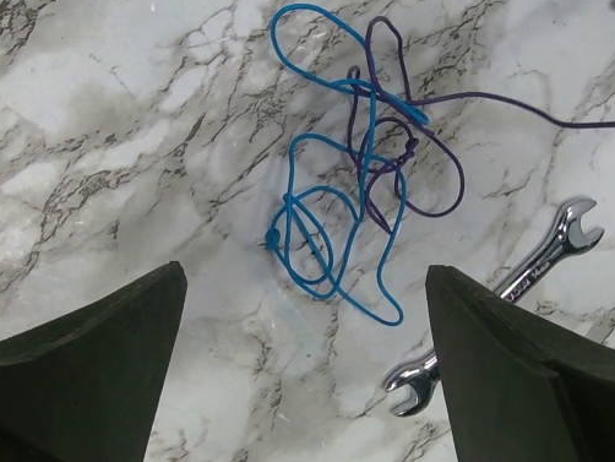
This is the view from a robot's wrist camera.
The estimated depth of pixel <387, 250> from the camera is 22 centimeters.
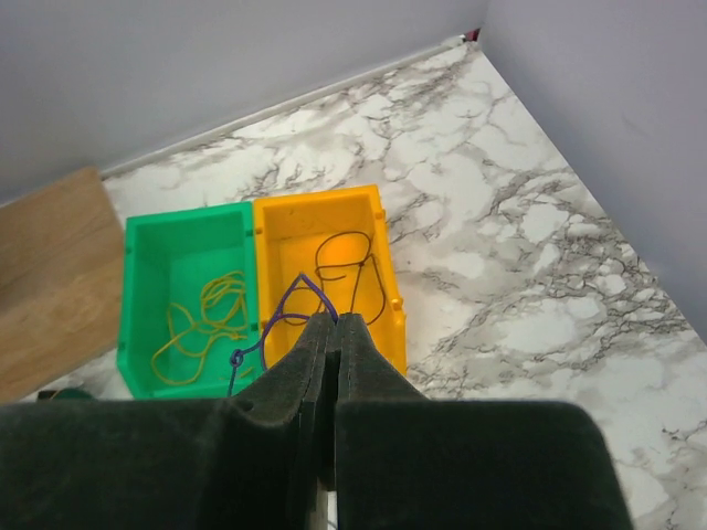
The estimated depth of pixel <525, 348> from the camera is 43 centimeters.
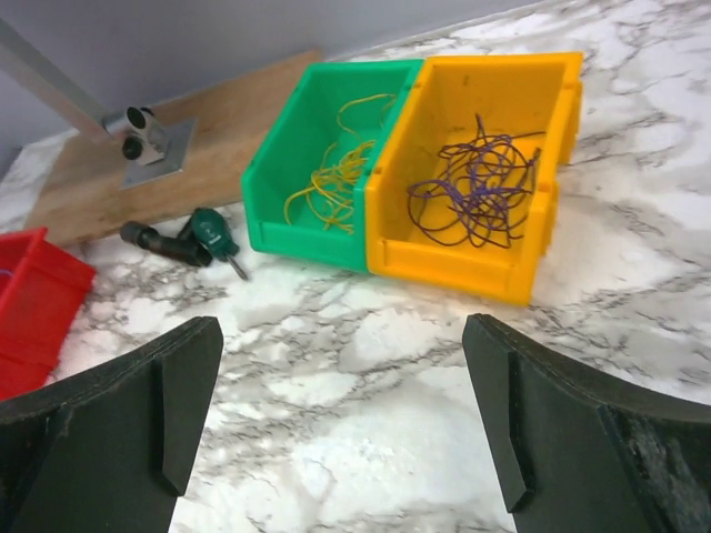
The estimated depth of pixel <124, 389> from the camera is 9 centimeters.
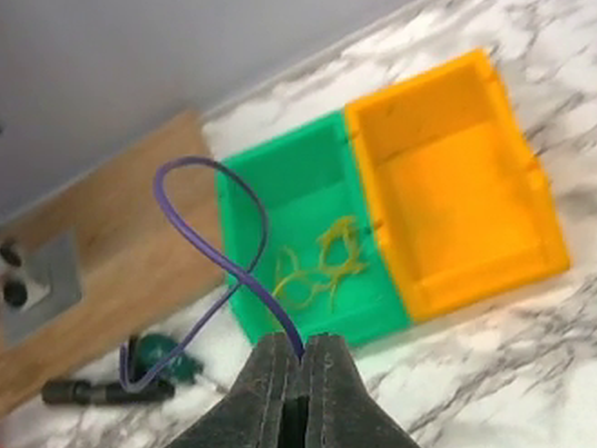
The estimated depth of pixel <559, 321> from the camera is 50 centimeters.
